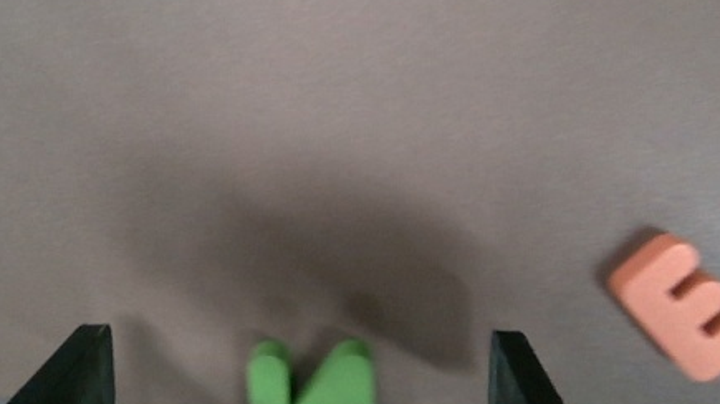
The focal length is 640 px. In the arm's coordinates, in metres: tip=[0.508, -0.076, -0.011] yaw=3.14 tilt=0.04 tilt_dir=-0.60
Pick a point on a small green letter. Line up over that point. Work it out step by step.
Small green letter: at (340, 393)
Where the gripper would land: (302, 360)
Offset right in the picture ≈ 0.010 m
Offset up in the picture ≈ -0.004 m
Picture right, in the arm's axes = (cos(yaw), sin(yaw)) = (cos(3.14), sin(3.14)) = (-1.000, 0.002)
Picture up, in the arm's axes = (-sin(yaw), cos(yaw)) = (-0.002, -1.000)
Move = offset right × picture right + offset up × picture up = 0.010 × (-1.000, 0.002) + (-0.004) × (-0.002, -1.000) = (-0.010, 0.004) m
New position = tip + move = (0.508, -0.076) + (-0.010, 0.004) = (0.498, -0.072) m
Distance to move = √((-0.010)² + 0.004²) = 0.011 m
Lined up before moving (within 0.02 m)? 0.011 < 0.02, so yes
